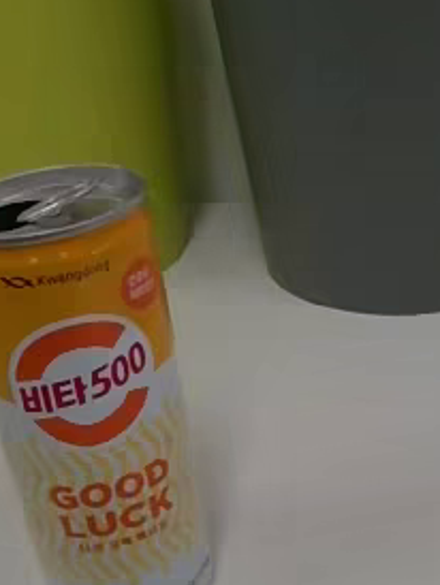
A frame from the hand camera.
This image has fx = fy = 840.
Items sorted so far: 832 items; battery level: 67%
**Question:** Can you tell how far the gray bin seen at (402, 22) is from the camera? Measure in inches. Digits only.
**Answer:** 13.7

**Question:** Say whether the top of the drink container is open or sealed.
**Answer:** The top is open, with a dark hole showing at the mouth.

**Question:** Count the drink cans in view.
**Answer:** There is one drink can in view.

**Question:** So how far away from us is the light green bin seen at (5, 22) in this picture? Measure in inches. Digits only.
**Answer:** 15.6

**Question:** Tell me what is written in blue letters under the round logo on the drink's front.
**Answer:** The lettering under the round logo is orange rather than blue, and it reads "GOOD LUCK".

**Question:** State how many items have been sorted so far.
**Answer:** So far, 832 items have been sorted.

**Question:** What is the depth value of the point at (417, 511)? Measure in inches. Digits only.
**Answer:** 11.3

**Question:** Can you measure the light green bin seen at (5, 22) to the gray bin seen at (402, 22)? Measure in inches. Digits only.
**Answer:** 7.1

